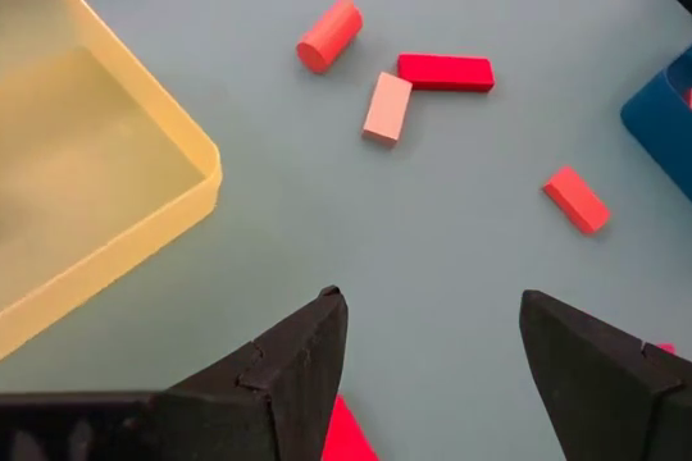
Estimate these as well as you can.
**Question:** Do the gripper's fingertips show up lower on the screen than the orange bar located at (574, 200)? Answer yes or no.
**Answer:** Yes

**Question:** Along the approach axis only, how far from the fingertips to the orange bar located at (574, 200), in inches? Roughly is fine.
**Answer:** 10 inches

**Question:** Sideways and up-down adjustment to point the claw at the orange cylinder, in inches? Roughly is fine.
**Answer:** 3 inches left, then 4 inches up

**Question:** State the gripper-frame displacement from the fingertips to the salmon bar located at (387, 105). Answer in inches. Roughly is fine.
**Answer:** 1 inch left, then 1 inch up, then 11 inches forward

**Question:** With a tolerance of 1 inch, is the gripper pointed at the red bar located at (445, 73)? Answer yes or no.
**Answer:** No

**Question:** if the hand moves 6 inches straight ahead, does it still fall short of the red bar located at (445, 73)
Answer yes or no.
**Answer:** Yes

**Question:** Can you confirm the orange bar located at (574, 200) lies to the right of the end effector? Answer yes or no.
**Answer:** Yes

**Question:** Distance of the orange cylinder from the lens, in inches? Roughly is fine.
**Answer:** 13 inches

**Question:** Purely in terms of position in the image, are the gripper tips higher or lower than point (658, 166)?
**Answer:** Lower

